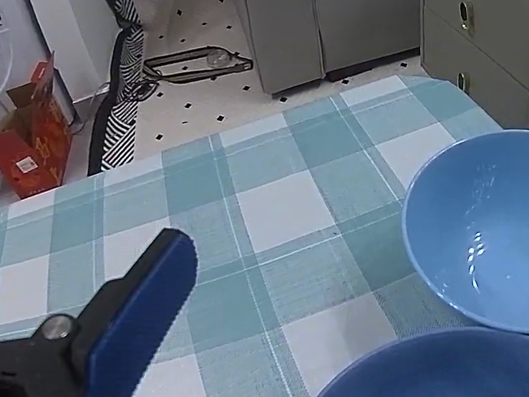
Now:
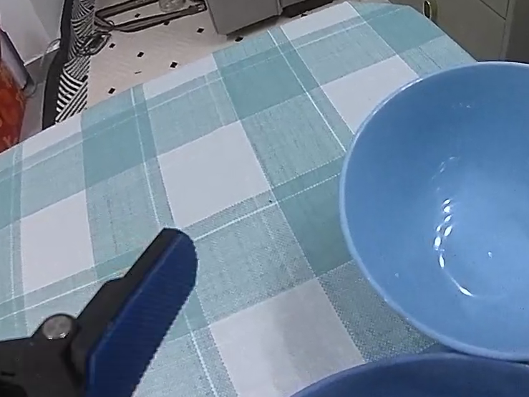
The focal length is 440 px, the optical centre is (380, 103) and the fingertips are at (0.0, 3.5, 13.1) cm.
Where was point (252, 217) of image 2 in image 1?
[320, 245]
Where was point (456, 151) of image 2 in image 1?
[485, 197]
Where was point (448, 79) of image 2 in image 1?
[481, 143]
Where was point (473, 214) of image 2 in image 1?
[497, 246]
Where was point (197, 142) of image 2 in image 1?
[273, 184]
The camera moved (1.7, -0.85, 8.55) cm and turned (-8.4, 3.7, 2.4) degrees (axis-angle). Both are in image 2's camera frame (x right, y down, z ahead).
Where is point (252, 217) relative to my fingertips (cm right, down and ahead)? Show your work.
In image 1: (320, 245)
Lens distortion: too large to triangulate
Depth by eye ≈ 28.9 cm
Right of the camera ≈ -8.9 cm
Down from the camera ≈ 7.9 cm
Offset = (right, down, depth) - fingertips = (-8.9, 7.9, 28.9) - (0.0, 3.5, 13.1) = (-8.9, 4.4, 15.8) cm
Between the fingers? no
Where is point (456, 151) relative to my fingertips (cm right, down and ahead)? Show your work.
In image 1: (485, 197)
Lens distortion: too large to triangulate
Depth by eye ≈ 26.6 cm
Right of the camera = (x - centre x) * depth / focal length = (456 - 380) * 26.6 / 440 = 4.6 cm
Down from the camera = (y - centre y) * depth / focal length = (151 - 103) * 26.6 / 440 = 2.9 cm
Offset = (right, down, depth) - fingertips = (4.6, 2.9, 26.6) - (0.0, 3.5, 13.1) = (4.6, -0.6, 13.5) cm
Between the fingers? no
